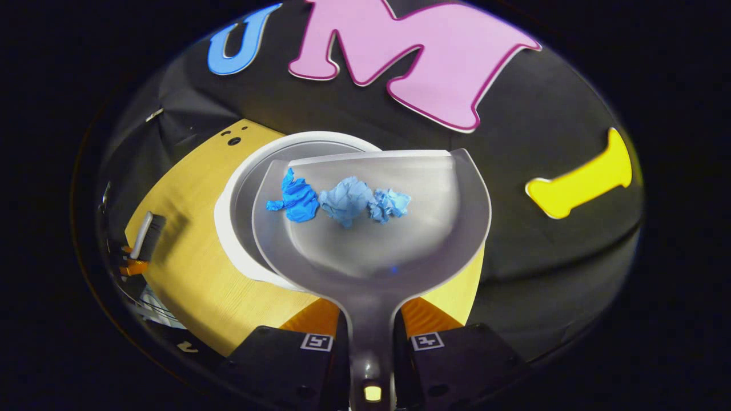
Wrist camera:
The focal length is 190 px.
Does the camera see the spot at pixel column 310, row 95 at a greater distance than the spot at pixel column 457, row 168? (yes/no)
yes
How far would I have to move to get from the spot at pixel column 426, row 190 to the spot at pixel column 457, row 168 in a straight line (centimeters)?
4.5 centimeters
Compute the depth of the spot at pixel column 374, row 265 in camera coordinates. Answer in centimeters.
15.3 centimeters
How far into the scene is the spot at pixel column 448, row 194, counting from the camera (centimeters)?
16.7 centimeters
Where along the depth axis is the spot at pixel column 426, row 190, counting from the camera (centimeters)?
17.3 centimeters
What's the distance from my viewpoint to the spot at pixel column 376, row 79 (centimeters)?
20.7 centimeters
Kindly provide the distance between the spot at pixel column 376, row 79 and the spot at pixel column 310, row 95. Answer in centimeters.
15.3 centimeters
